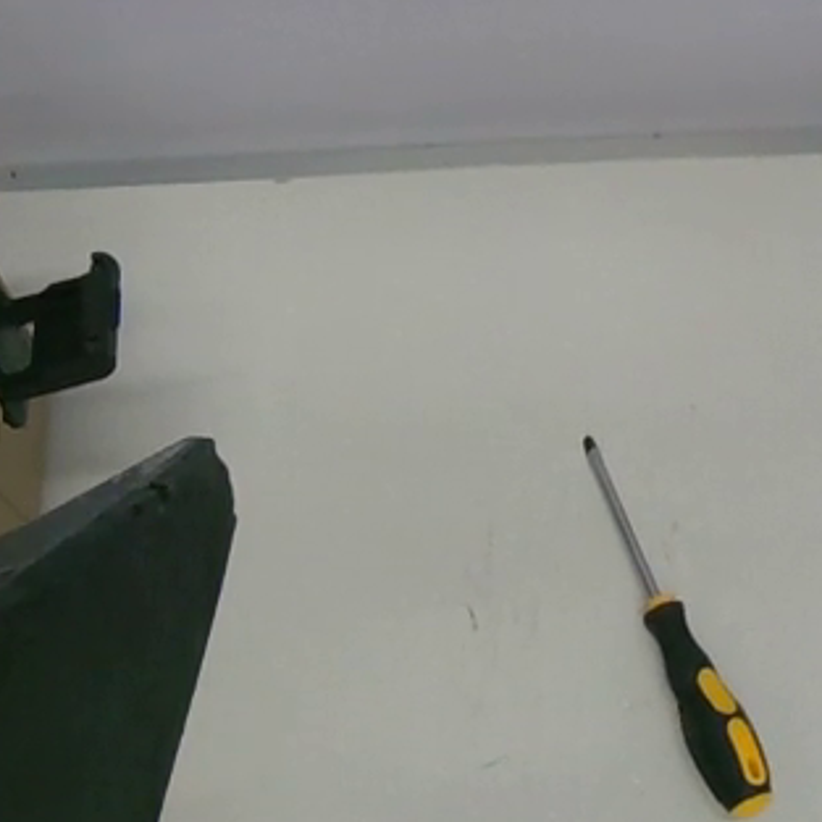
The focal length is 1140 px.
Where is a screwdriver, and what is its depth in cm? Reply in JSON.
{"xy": [713, 720], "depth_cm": 49.2}
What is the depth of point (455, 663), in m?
0.530
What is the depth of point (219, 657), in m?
0.529
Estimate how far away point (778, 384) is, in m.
0.620
